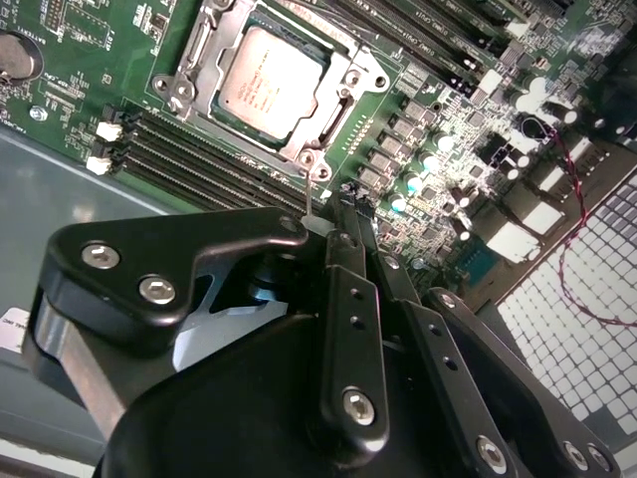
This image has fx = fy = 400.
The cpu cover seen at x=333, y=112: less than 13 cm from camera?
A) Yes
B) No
B
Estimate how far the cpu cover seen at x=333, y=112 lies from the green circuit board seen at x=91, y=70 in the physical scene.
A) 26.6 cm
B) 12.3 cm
B
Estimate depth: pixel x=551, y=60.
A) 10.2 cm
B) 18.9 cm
B
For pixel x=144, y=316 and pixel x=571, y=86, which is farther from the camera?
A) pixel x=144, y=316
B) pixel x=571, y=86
B
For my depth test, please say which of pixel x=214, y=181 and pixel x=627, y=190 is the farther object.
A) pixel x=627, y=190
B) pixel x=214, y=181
B
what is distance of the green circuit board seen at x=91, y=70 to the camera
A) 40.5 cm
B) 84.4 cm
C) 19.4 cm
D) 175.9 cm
C
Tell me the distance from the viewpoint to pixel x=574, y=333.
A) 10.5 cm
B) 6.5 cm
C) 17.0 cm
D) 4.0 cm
C
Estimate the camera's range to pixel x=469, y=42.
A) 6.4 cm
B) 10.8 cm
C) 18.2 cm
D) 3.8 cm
C
